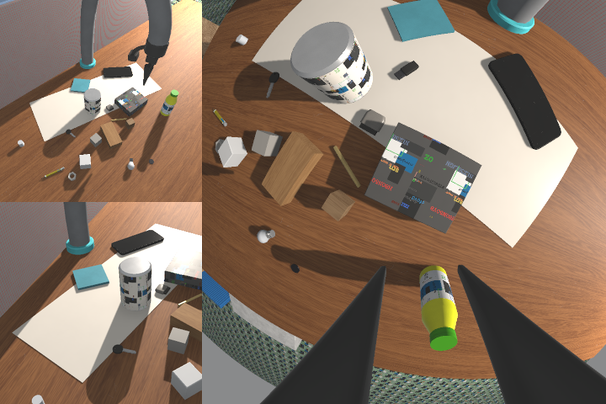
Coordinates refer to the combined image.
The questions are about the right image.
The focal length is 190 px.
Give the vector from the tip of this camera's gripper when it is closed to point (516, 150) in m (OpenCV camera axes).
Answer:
(0.161, -0.119, 0.146)

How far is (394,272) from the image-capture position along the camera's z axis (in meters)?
0.304

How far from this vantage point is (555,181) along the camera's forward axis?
260 millimetres

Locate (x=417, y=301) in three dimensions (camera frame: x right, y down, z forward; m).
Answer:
(0.023, 0.179, 0.316)

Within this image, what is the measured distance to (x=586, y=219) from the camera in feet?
0.891

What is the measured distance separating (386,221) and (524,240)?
0.777 feet

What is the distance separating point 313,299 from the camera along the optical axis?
0.329m

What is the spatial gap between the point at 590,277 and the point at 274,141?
741 millimetres

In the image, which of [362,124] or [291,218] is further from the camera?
[291,218]

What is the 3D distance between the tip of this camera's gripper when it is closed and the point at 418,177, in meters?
0.145

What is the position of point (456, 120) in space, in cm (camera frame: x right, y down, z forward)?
(7.4, -11.5, 25.1)

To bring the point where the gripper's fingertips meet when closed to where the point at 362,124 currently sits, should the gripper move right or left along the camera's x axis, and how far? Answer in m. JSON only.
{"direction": "left", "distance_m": 0.069}

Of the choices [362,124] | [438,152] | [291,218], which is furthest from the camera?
[291,218]

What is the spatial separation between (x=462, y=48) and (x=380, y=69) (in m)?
0.134

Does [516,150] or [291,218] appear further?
[291,218]

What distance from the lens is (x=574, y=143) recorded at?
0.797ft

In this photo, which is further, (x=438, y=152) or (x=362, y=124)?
(x=362, y=124)

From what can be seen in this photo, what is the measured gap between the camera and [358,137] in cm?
26.3

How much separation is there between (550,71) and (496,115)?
16.9 cm

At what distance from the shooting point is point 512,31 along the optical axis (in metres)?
0.207

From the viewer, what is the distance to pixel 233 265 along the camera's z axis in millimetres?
330

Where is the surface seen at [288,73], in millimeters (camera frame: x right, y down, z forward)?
(-201, -221, 241)

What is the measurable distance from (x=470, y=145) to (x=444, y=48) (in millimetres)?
159

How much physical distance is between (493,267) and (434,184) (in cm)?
18.8

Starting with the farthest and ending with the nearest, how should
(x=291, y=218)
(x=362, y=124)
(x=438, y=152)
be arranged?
(x=291, y=218), (x=362, y=124), (x=438, y=152)

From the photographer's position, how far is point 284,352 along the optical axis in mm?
1431
